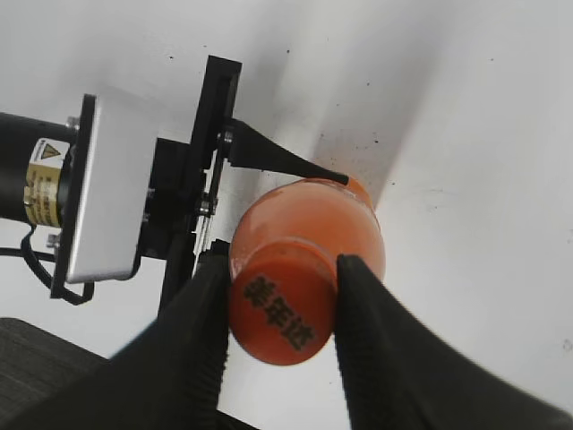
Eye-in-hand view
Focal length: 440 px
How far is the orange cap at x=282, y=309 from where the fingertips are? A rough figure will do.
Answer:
0.01 m.
